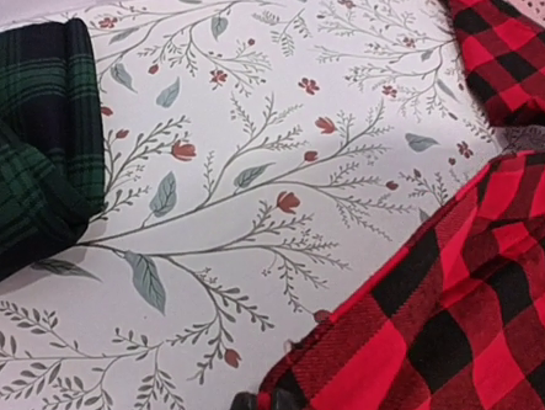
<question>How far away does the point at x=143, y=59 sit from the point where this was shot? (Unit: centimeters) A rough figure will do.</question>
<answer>29 cm</answer>
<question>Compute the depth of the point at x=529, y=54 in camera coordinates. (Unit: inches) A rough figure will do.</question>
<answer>14 in</answer>
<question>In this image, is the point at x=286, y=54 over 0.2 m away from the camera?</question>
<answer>yes</answer>
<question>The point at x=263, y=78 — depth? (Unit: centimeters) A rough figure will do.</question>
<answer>31 cm</answer>
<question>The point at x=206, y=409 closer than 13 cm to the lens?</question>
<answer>no</answer>
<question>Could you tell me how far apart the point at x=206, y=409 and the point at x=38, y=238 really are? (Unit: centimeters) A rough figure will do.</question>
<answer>12 cm</answer>
